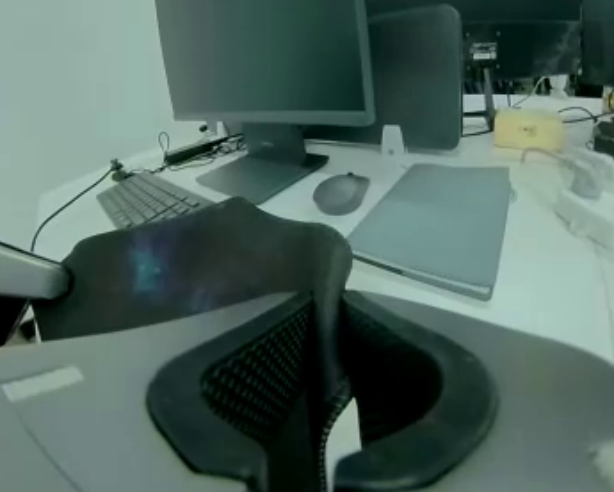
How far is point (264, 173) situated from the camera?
471 millimetres

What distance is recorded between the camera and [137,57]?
69.7 cm

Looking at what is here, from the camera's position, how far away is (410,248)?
0.829 feet

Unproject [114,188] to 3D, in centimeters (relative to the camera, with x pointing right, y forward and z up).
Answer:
(-43.9, 53.5, 10.5)

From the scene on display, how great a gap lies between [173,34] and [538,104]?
3.175 feet

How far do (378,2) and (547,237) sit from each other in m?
0.54

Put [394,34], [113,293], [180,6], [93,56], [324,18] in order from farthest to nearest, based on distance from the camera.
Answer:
1. [93,56]
2. [180,6]
3. [394,34]
4. [324,18]
5. [113,293]

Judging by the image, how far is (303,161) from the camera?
46.2 centimetres

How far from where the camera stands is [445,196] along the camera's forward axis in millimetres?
299

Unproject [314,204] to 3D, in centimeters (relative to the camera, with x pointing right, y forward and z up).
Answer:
(1.0, 37.5, 5.8)

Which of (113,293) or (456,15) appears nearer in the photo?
(113,293)

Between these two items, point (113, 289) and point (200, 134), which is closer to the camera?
point (113, 289)

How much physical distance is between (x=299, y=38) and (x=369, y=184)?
221 millimetres

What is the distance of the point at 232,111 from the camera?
39.6 centimetres

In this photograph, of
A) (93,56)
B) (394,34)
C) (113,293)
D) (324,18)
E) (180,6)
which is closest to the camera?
(113,293)

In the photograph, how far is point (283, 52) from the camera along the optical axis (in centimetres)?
26.6

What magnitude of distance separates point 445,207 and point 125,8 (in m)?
1.12

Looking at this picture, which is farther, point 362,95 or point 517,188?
point 517,188

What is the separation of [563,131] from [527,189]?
0.555 ft

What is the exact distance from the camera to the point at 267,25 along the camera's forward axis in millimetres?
257

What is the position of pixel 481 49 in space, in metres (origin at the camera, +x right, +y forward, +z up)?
(0.384, 0.399, 0.401)

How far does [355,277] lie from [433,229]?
0.316 ft

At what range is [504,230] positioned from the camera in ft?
0.82
